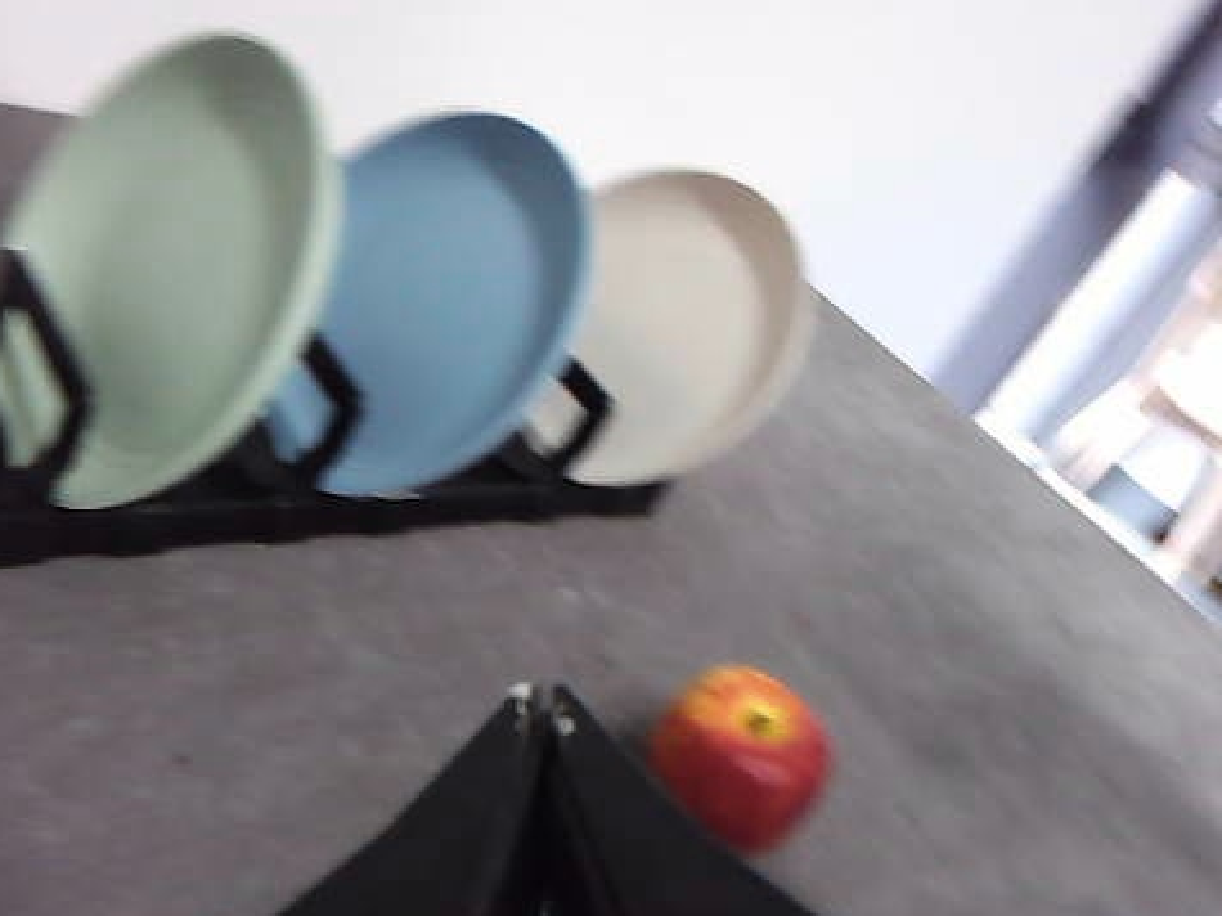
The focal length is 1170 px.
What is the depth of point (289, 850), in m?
0.406
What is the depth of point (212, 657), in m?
0.462
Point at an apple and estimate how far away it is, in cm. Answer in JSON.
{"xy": [742, 755], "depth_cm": 45.9}
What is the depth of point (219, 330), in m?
0.474
